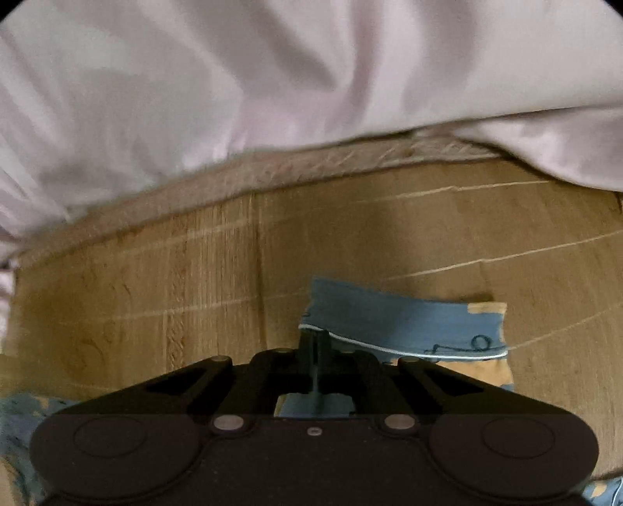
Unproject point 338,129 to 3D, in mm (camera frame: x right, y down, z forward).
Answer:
(17, -104, 200)

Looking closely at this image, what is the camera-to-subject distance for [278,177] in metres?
0.231

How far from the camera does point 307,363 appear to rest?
0.095 metres

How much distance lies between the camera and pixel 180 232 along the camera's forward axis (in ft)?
0.756

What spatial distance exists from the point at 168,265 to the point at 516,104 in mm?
284

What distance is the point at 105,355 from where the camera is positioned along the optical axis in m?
0.197

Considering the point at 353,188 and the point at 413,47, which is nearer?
the point at 413,47

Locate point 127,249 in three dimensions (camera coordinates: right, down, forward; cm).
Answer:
(-18.2, -1.8, 23.6)

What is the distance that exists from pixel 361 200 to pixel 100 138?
21.0 cm

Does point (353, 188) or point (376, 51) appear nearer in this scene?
point (376, 51)

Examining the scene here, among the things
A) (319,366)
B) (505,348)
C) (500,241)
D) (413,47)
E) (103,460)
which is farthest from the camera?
(500,241)

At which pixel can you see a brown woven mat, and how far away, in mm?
(351, 241), 202 mm

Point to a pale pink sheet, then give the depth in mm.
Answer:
(273, 78), 168 mm

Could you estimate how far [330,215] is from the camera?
0.212 meters

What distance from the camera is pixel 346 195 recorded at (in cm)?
21.7

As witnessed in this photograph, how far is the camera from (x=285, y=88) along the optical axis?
0.177m

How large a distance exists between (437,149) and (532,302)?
0.136 meters

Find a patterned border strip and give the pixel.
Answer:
(312, 163)

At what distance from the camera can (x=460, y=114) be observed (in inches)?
6.05

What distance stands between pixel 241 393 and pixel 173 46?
0.193m
